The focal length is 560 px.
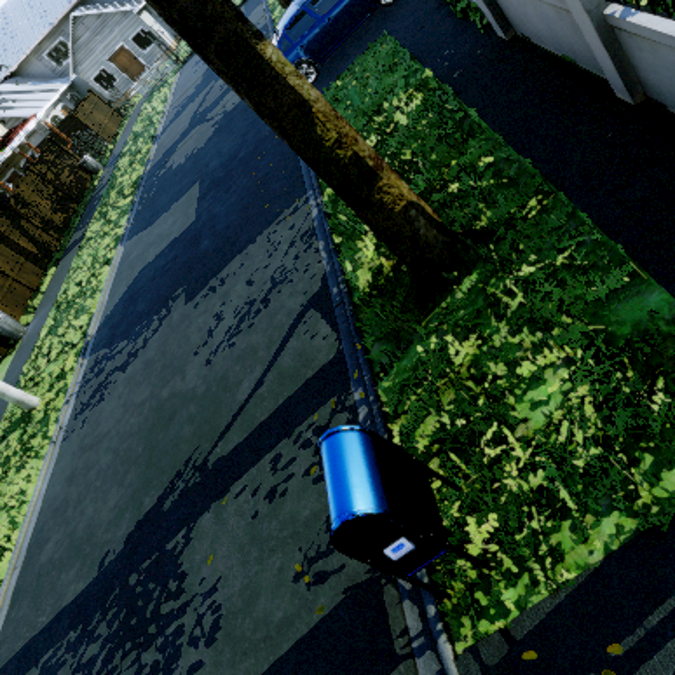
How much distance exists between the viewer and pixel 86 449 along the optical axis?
10586 millimetres

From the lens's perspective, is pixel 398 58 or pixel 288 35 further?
pixel 288 35

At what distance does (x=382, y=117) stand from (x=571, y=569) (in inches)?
293

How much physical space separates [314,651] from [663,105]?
5.86 m

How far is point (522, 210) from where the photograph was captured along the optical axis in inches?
218

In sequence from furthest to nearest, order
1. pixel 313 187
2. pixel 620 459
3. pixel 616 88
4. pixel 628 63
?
pixel 313 187, pixel 616 88, pixel 628 63, pixel 620 459

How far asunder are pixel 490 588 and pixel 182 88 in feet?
94.6

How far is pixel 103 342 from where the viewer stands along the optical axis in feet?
43.4

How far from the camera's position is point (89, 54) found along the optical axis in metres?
37.5

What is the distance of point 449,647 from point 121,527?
5462 millimetres

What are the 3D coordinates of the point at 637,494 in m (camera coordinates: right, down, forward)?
(1.99, 1.01, 3.69)

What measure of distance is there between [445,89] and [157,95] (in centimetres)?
2759

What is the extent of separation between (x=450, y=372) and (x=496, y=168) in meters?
2.73

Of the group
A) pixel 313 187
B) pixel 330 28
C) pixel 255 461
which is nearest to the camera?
pixel 255 461

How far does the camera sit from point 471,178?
6.66 meters

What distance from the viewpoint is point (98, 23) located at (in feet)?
119

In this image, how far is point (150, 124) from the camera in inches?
1063

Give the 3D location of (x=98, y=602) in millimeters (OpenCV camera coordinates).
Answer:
(-2841, 3116, 7726)

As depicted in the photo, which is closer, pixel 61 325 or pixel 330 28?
pixel 330 28

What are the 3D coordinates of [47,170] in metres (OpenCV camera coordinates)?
(-12.74, -7.61, 25.34)

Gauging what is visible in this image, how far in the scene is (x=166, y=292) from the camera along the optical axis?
1224 cm

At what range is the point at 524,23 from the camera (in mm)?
6966

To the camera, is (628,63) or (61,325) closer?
(628,63)
